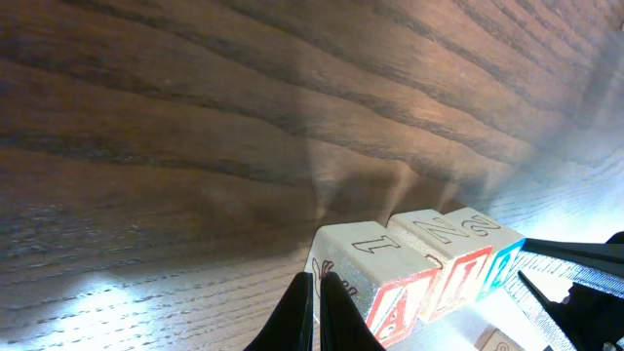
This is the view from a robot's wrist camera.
The distance between the lens and the surface at (231, 257) is 90 mm.
The distance between the lens and the surface at (359, 255) is 93 mm.
The distance between the lens and the surface at (525, 157) is 184 mm.
The distance between the lens and the surface at (304, 61) is 77 mm.
The distance between the lens and the surface at (436, 17) is 96 mm.
The distance between the lens and the surface at (228, 61) is 67 mm.
The photo places the surface at (512, 220) at a depth of 217 mm.
The distance from the surface at (436, 17) to the surface at (304, 61) is 49 mm.
